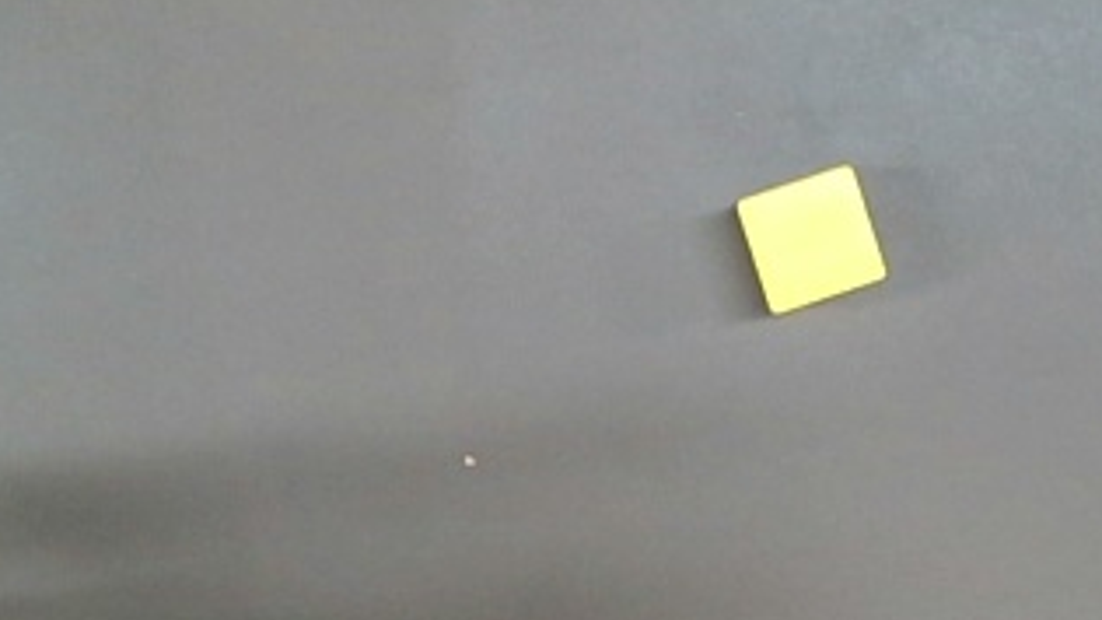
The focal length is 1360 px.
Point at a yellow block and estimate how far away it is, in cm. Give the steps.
Location: (809, 232)
Opposite edges: (752, 259), (868, 220)
Size in the image = sqrt((868 - 752)**2 + (259 - 220)**2) = 122 px
Physical size ~ 5.0 cm
Distance = focal length * physical size / size in the image = 1360 * 5.0 / 122 = 55.7 cm
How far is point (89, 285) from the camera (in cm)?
60.7
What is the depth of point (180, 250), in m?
0.604
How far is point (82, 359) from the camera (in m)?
0.611
